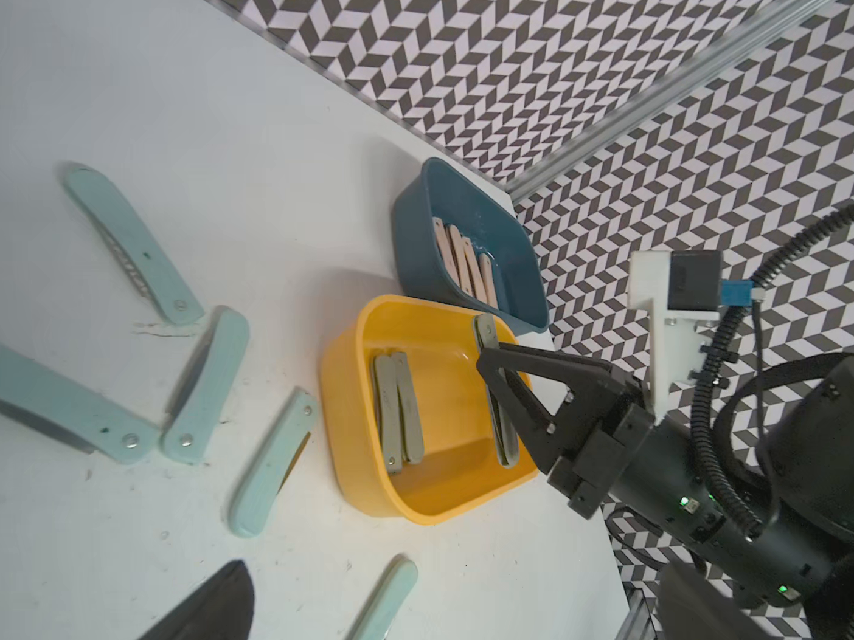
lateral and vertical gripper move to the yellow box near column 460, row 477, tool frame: 2.4 cm right, 21.0 cm down
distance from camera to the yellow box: 40.8 cm
